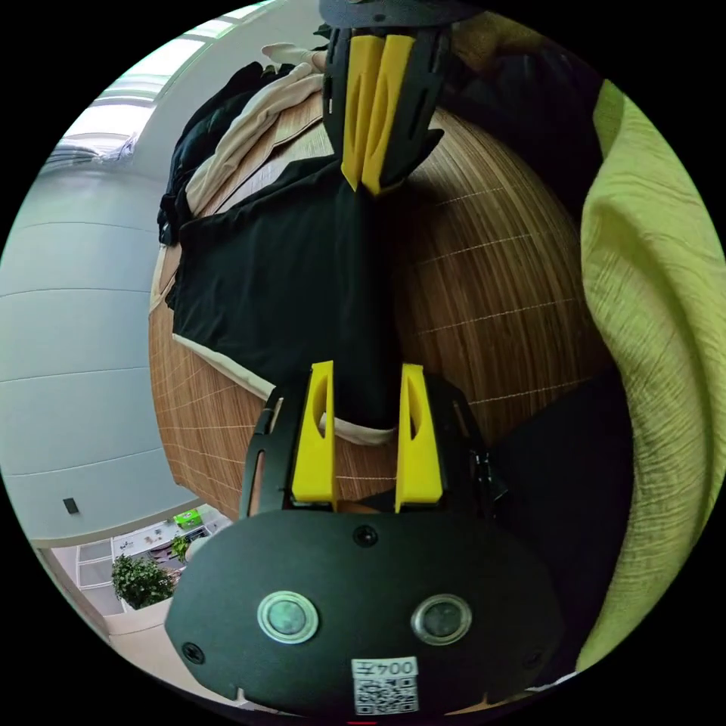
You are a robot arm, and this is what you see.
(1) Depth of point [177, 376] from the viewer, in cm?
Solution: Roughly 52.8 centimetres from the viewpoint.
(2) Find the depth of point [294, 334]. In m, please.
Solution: 0.239 metres, roughly.
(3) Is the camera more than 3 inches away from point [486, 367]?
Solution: Yes.
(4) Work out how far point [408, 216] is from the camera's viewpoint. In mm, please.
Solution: Depth: 186 millimetres.
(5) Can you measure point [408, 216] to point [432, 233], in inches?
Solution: It's about 1.3 inches.
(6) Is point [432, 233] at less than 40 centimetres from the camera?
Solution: Yes.
